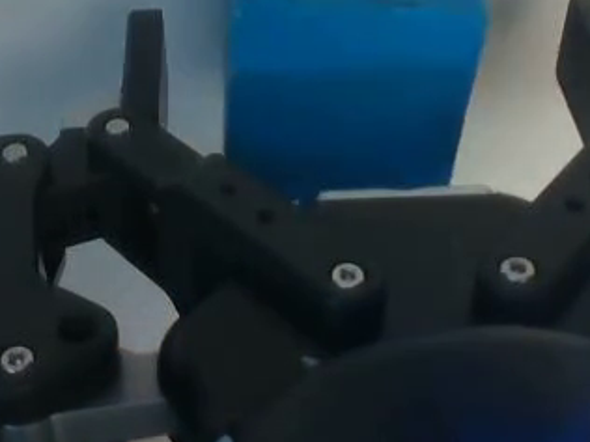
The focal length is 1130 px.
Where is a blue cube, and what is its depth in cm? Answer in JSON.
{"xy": [359, 0], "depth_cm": 21.1}
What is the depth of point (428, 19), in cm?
20.9
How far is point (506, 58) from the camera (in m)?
0.280
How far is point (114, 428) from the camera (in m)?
0.145
